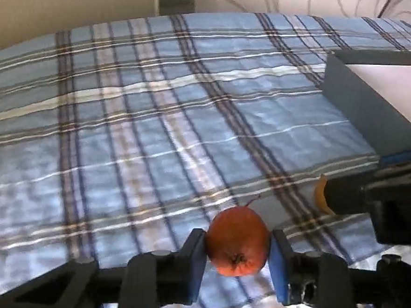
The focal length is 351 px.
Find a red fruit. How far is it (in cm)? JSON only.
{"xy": [237, 248], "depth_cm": 14.0}
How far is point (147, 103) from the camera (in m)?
0.28
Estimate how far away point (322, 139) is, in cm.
25.6
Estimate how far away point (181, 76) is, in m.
0.31
